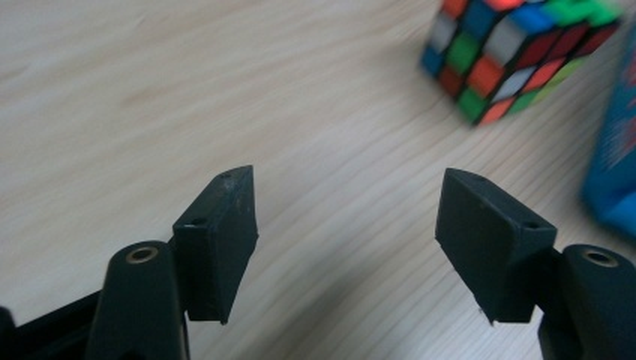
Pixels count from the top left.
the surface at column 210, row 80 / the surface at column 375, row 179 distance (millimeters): 109
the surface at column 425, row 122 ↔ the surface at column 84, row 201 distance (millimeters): 173
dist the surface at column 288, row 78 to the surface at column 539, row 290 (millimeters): 159
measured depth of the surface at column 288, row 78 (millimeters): 190
